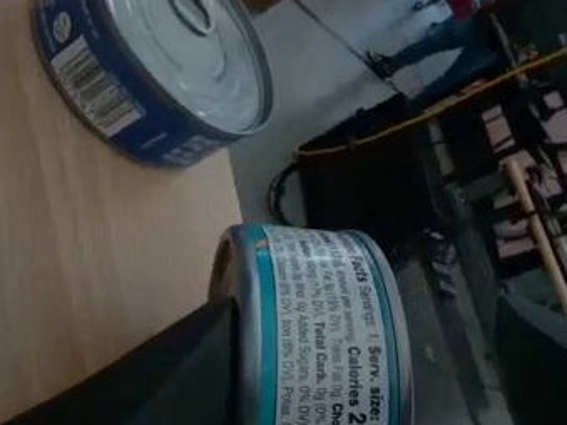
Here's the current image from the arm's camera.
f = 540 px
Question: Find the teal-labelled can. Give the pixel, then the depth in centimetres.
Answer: (325, 370), 9.3 cm

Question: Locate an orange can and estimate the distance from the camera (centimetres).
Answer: There isn't an orange can in this view.

